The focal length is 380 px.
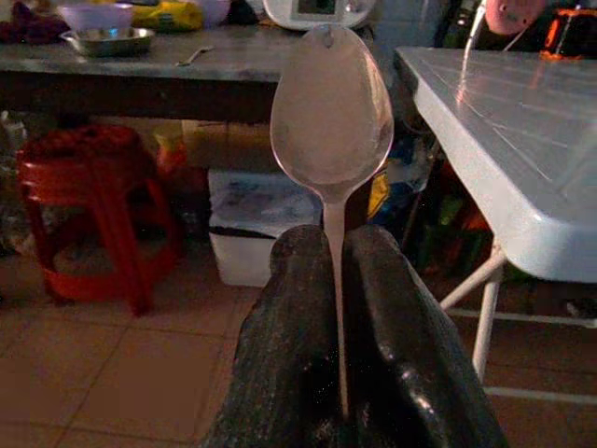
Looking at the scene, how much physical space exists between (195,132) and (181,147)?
0.328 feet

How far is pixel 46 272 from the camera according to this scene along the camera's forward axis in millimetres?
1063

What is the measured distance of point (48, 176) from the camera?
0.899 m

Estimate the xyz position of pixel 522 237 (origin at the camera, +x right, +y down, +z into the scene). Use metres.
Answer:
(0.155, 0.015, 0.260)

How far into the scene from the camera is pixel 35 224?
1.012 meters

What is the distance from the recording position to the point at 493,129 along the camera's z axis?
389 mm

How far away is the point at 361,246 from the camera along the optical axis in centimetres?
8.5

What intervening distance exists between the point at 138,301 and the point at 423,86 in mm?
950

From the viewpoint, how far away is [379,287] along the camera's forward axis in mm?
69

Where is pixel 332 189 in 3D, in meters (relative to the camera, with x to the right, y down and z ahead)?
(0.011, -0.008, 0.122)

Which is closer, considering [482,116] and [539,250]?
[539,250]

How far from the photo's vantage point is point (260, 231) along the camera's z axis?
1.059m

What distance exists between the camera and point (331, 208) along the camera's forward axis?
124 mm

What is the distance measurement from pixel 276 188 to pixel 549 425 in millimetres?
931

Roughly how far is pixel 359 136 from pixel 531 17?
0.901 m

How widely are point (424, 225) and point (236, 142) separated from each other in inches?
25.09

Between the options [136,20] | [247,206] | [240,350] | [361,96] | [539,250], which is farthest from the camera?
[247,206]

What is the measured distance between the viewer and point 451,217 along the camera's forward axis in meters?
1.087

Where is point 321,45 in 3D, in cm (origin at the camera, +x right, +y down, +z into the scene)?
(0.8, -5.8, 13.0)

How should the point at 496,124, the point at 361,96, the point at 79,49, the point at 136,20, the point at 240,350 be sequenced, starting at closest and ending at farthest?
the point at 240,350 → the point at 361,96 → the point at 496,124 → the point at 79,49 → the point at 136,20

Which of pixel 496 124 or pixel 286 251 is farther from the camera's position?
pixel 496 124

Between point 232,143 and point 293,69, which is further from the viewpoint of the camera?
point 232,143

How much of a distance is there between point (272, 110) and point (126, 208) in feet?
3.179
